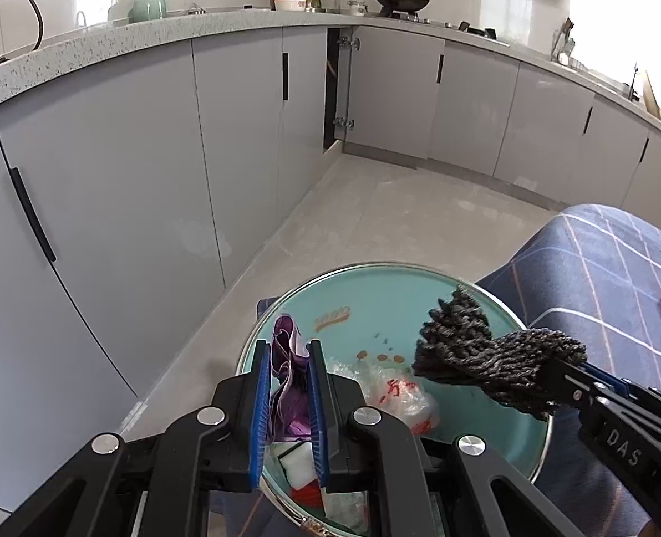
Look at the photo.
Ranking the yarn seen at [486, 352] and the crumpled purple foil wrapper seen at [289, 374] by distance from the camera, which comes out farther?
yarn
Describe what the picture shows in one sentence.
In a kitchen with glossy grey cabinets, black grippers hold a crumpled purple wrapper and a dark grey bundle of strands over a round teal bin with some trash inside.
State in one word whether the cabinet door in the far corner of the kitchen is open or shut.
Open
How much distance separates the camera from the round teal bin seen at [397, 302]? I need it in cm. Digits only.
30.5
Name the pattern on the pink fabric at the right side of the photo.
The fabric is blue, with a plaid pattern.
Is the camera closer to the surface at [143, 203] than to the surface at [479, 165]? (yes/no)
yes
